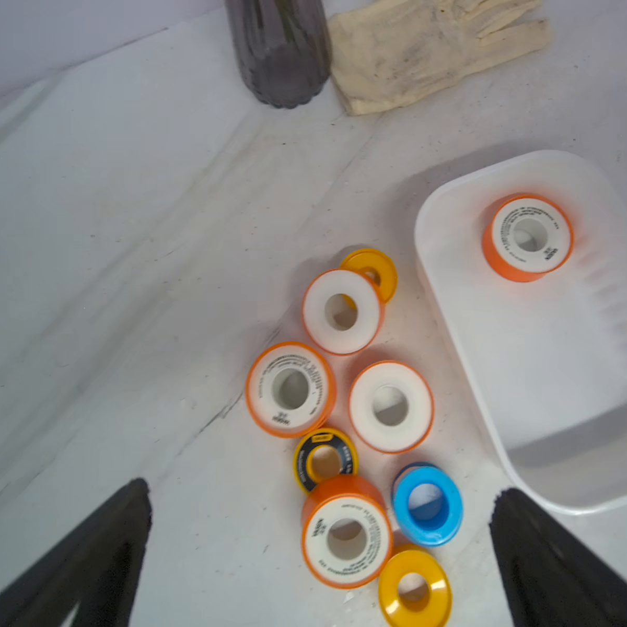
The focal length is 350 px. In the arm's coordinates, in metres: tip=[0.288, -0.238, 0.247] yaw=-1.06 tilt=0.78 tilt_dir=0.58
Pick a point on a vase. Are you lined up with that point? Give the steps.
Vase: pixel (278, 54)
Going straight down, the gripper lands at: (352, 454)
Gap right in the image ≈ -0.062 m
Gap up in the image ≈ 0.343 m
Image right, in the arm's axes = (cos(yaw), sin(yaw)) = (cos(-1.06), sin(-1.06)) = (0.489, -0.872)
Image up, in the arm's axes = (-sin(yaw), cos(yaw)) = (0.872, 0.489)
Move = gap right · image right + gap up · image up = -0.062 · (0.489, -0.872) + 0.343 · (0.872, 0.489) = (0.269, 0.222) m
New position = tip + move = (0.288, -0.238) + (0.269, 0.222) = (0.557, -0.016) m
Distance to move = √(0.269² + 0.222²) = 0.349 m
Lined up (within 0.02 m)? 0.349 ≥ 0.02, so no
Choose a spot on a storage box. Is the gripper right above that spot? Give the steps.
Storage box: pixel (568, 381)
Going straight down, the gripper lands at: (352, 454)
Gap right in the image ≈ 0.191 m
Gap up in the image ≈ 0.055 m
Image right, in the arm's axes = (cos(yaw), sin(yaw)) = (cos(-1.06), sin(-1.06)) = (0.489, -0.872)
Image up, in the arm's axes = (-sin(yaw), cos(yaw)) = (0.872, 0.489)
Move = gap right · image right + gap up · image up = 0.191 · (0.489, -0.872) + 0.055 · (0.872, 0.489) = (0.141, -0.140) m
New position = tip + move = (0.288, -0.238) + (0.141, -0.140) = (0.429, -0.378) m
Distance to move = √(0.141² + (-0.140)²) = 0.199 m
Lined up (within 0.02 m)? 0.199 ≥ 0.02, so no
